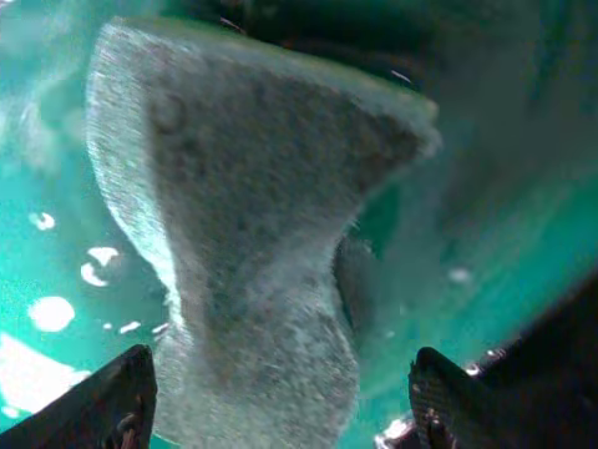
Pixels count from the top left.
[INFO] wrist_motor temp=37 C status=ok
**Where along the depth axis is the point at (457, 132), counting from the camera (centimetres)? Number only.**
10.2

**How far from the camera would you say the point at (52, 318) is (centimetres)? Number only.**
13.1

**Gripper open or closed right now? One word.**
Open

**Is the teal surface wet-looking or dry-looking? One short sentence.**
It looks wet and shiny, with bright glints on it.

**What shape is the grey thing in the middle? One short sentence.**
It's a long block that narrows at the middle and flares at the ends.

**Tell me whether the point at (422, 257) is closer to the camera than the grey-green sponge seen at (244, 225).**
No.

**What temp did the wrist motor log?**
37 C

